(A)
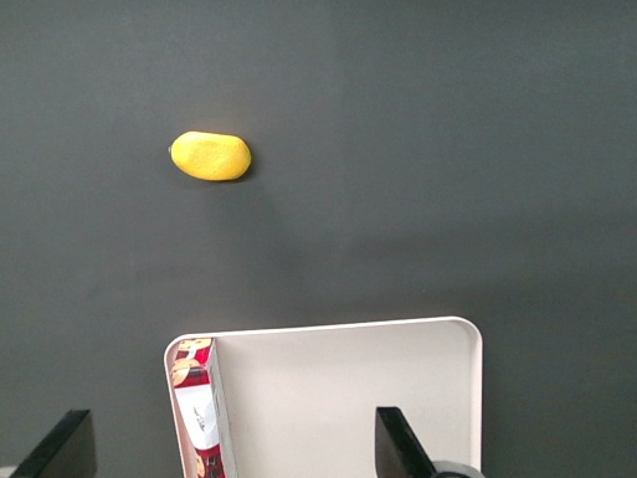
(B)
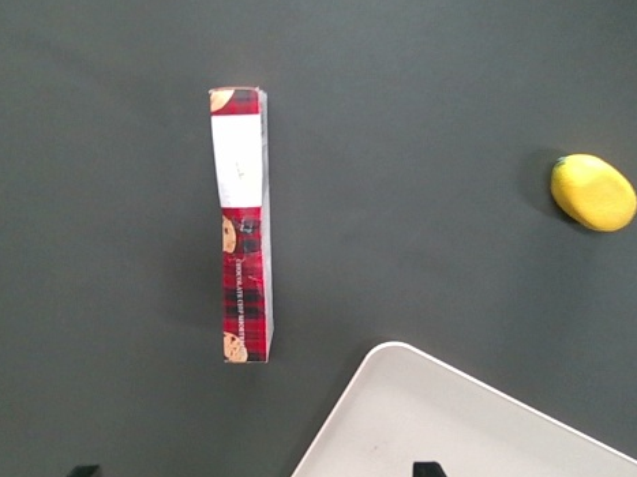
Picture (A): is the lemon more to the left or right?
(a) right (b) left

b

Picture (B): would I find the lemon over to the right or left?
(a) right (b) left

a

